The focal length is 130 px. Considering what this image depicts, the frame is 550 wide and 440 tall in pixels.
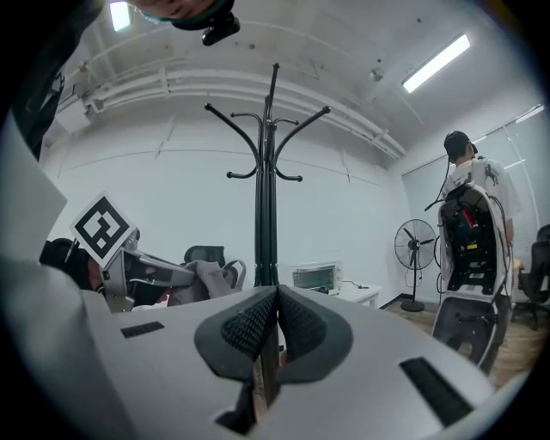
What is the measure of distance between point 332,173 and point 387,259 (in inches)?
71.45

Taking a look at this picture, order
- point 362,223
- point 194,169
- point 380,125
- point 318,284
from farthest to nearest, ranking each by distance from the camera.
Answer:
point 380,125 > point 362,223 > point 194,169 > point 318,284

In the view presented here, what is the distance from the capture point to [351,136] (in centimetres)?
229.9

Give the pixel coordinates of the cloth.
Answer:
(202,278)

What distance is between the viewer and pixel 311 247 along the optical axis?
146.3cm

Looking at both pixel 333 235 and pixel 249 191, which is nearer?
pixel 249 191

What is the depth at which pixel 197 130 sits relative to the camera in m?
1.293

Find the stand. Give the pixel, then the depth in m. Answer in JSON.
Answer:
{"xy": [266, 215], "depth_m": 0.313}

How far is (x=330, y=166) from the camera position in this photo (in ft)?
6.042

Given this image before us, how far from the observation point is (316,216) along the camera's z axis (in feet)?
5.150

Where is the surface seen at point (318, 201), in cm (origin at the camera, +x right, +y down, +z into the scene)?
(53.3, -27.2, 162.3)

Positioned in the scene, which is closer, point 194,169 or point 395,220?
point 194,169

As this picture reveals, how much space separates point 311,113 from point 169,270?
6.976 ft

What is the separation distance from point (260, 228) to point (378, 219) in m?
2.482

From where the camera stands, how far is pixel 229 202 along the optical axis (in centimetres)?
126.8

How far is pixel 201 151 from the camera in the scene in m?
1.263

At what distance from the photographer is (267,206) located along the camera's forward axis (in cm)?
31.7

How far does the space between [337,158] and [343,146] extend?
1.465 ft

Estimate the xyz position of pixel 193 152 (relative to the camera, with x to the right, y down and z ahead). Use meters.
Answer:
(-0.950, -0.802, 1.234)
